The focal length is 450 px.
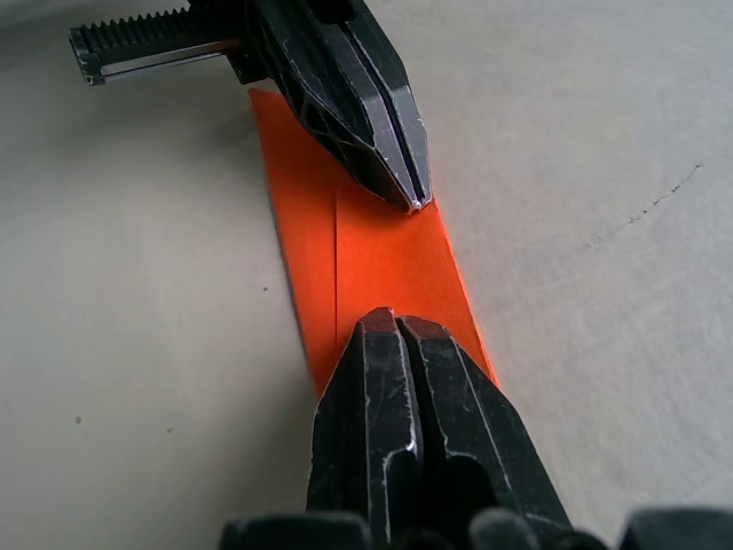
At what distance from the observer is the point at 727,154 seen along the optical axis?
0.383 feet

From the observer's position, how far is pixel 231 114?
15.0cm

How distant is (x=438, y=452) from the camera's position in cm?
6.0

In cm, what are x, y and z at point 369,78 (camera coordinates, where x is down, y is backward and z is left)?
(-5.0, -11.6, -0.1)

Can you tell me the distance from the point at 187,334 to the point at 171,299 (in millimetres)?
12

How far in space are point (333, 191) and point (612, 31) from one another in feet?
0.362

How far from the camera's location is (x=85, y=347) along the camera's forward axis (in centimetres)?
11.0

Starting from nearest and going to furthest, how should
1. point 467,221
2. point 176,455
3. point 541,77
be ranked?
point 176,455
point 467,221
point 541,77

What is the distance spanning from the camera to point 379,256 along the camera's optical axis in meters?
0.119

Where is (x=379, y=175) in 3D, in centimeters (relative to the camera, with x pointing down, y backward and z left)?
(-2.5, -11.8, -0.4)

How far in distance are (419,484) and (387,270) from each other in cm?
6.3

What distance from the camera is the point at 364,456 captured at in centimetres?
5.8

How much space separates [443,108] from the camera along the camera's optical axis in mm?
140

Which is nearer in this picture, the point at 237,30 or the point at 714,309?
the point at 714,309

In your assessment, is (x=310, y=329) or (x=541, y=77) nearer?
(x=310, y=329)

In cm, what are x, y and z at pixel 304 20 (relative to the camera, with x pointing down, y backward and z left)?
(-6.6, -11.6, 1.6)

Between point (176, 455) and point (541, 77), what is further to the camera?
point (541, 77)

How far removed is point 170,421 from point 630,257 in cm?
11.3

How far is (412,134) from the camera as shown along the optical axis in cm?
11.8

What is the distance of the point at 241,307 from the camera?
0.368 feet

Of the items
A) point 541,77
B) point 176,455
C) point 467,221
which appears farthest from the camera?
point 541,77

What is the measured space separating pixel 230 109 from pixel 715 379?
0.153 meters
